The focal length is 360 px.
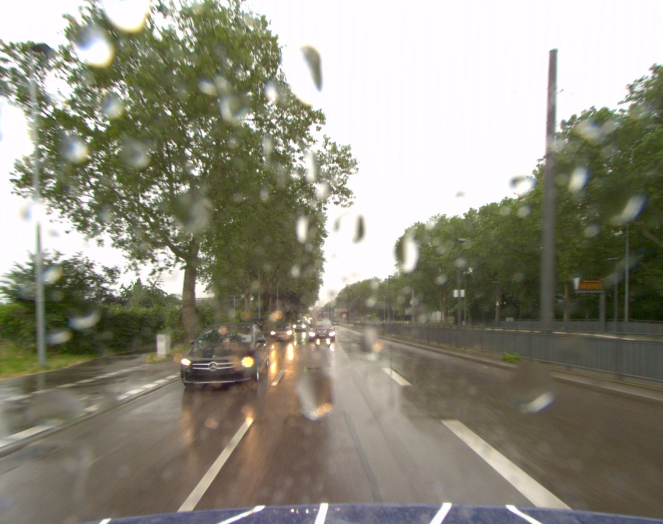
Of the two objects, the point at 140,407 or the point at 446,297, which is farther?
the point at 446,297

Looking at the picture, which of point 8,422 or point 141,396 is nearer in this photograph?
point 8,422

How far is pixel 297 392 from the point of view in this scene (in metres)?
8.06

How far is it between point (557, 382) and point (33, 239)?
49.2ft

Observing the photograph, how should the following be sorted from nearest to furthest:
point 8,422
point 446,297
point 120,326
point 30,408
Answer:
point 8,422, point 30,408, point 120,326, point 446,297

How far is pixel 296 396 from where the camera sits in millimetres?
7586

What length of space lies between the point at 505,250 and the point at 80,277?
44.6 m

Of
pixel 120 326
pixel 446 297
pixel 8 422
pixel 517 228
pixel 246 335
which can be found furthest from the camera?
pixel 446 297

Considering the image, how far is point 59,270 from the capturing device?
56.1 feet

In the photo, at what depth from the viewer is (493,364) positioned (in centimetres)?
1071

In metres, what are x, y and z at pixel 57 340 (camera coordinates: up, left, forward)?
(-3.56, 12.47, 15.91)

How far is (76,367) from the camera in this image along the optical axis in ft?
42.4

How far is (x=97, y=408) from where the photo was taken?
6708 mm

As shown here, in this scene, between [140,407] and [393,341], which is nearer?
[140,407]

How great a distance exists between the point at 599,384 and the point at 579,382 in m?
0.37

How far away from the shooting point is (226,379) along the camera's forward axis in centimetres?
769

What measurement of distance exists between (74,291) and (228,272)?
18.2m

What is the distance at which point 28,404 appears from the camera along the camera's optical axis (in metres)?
6.84

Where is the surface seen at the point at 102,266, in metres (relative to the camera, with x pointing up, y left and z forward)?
(-0.32, 11.91, 18.89)

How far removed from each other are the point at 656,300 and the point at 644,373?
45.7m

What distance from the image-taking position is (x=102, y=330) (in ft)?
62.7

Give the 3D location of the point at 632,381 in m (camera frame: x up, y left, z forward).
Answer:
(-2.30, -5.77, 6.79)

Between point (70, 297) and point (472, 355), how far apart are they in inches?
715
